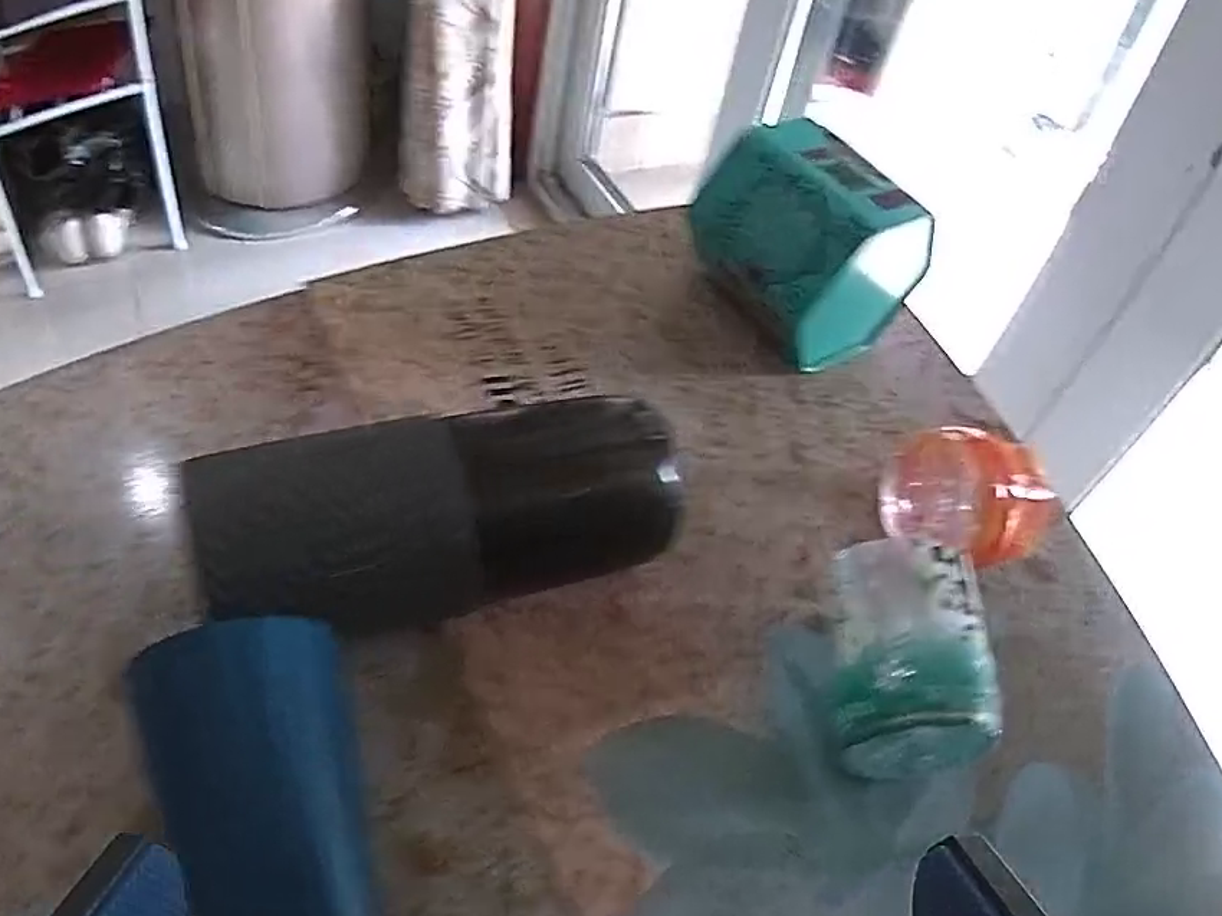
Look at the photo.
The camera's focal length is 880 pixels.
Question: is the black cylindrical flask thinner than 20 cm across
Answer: yes

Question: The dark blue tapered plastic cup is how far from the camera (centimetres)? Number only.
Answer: 24.2

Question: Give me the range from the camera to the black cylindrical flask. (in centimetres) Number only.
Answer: 28.6

